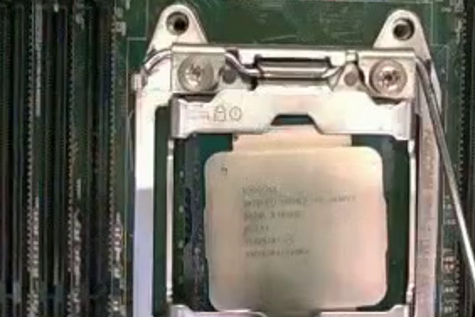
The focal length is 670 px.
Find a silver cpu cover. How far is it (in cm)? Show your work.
Pixel: (297, 226)
Edges: (133, 210), (437, 210)
Size in the image = 437 - 133 = 304 px
Real size ~ 7.5 cm
Depth = focal length * real size / size in the image = 670 * 7.5 / 304 = 16.5 cm
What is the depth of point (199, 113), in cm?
16.0
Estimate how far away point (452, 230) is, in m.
0.17
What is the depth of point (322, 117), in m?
0.16
